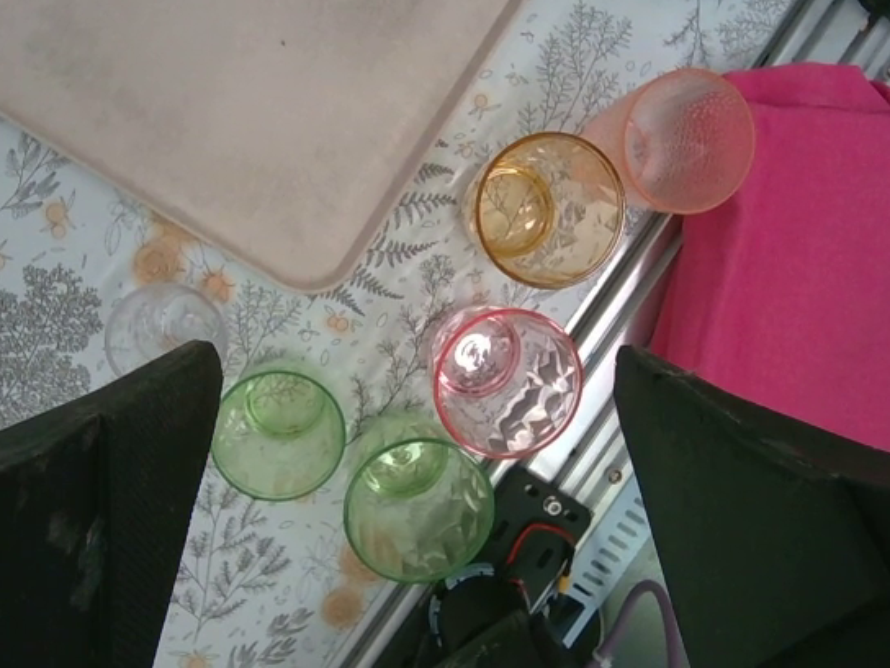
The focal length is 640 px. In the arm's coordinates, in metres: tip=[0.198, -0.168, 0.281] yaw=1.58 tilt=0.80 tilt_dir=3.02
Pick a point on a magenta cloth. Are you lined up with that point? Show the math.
Magenta cloth: pixel (799, 306)
Spot straight below the gripper: (366, 271)
Error right in the picture ≈ 0.277 m
Error up in the picture ≈ -0.024 m
Picture right, in the arm's axes = (cos(yaw), sin(yaw)) = (cos(1.58), sin(1.58)) = (-0.009, 1.000)
Picture up, in the arm's axes = (-sin(yaw), cos(yaw)) = (-1.000, -0.009)
Move = error right × picture right + error up × picture up = 0.277 × (-0.009, 1.000) + (-0.024) × (-1.000, -0.009) = (0.022, 0.277) m
Goal = tip + move = (0.198, -0.168) + (0.022, 0.277) = (0.220, 0.109) m
Distance to move = √(0.022² + 0.277²) = 0.278 m
Lined up (within 0.02 m)? 0.278 ≥ 0.02, so no
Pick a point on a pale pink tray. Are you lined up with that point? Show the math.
Pale pink tray: pixel (249, 53)
Spot straight below the gripper: (366, 271)
Error right in the picture ≈ -0.071 m
Error up in the picture ≈ 0.138 m
Picture right, in the arm's axes = (cos(yaw), sin(yaw)) = (cos(1.58), sin(1.58)) = (-0.009, 1.000)
Picture up, in the arm's axes = (-sin(yaw), cos(yaw)) = (-1.000, -0.009)
Move = error right × picture right + error up × picture up = -0.071 × (-0.009, 1.000) + 0.138 × (-1.000, -0.009) = (-0.137, -0.072) m
Goal = tip + move = (0.198, -0.168) + (-0.137, -0.072) = (0.061, -0.240) m
Distance to move = √((-0.137)² + (-0.072)²) = 0.155 m
Lined up (within 0.02 m)? 0.155 ≥ 0.02, so no
